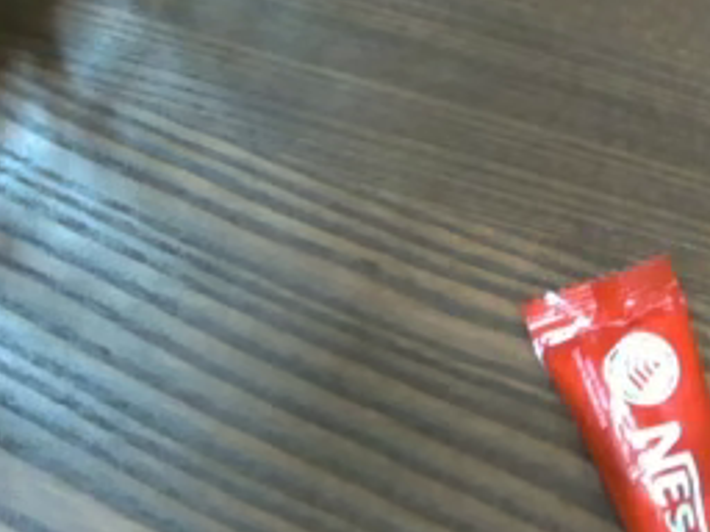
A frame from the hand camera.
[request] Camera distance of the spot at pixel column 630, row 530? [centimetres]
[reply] Close to 17.9 centimetres.
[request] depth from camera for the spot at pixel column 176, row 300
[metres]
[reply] Its depth is about 0.201 metres.
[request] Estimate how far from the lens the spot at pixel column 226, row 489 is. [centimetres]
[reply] Roughly 18.7 centimetres.
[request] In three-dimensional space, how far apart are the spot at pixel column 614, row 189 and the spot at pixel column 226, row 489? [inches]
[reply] Around 4.3 inches.
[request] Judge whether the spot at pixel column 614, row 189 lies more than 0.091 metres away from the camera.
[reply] yes
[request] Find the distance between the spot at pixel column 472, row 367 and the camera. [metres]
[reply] It's about 0.196 metres away.
